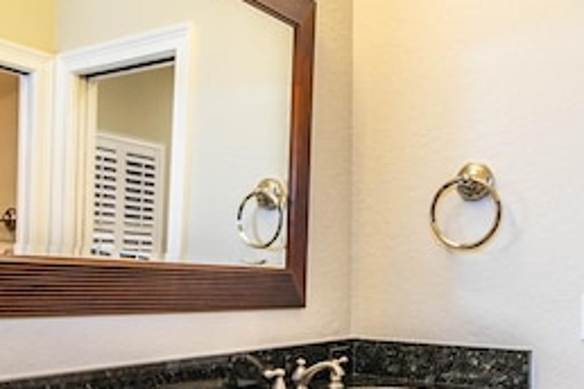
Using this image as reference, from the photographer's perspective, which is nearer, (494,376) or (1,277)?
(1,277)

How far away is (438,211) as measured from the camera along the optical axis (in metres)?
2.08

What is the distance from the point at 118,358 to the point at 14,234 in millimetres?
347

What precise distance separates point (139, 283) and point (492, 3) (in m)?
1.30

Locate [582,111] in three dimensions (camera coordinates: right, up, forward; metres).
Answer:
(0.77, 0.21, 1.86)

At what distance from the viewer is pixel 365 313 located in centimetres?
217

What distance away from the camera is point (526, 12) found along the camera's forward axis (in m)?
2.01

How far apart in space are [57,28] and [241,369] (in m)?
0.89

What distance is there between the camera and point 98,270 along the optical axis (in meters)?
1.41

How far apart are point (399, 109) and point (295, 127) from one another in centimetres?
37

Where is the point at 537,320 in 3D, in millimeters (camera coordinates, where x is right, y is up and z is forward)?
(677, -349, 1849)

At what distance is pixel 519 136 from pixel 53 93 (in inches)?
48.7

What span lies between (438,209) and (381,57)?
1.74ft

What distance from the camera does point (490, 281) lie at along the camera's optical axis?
6.38 ft

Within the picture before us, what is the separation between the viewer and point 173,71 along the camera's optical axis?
1688 mm

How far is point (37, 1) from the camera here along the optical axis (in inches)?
54.4

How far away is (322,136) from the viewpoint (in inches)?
85.1

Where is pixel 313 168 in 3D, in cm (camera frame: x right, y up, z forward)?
(7, 7, 211)

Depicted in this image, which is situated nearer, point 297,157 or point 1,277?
point 1,277

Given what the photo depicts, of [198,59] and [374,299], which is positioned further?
[374,299]

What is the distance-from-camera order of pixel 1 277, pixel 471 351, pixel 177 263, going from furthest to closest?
1. pixel 471 351
2. pixel 177 263
3. pixel 1 277

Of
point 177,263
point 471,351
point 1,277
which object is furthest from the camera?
point 471,351

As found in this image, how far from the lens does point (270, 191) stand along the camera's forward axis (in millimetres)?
1931
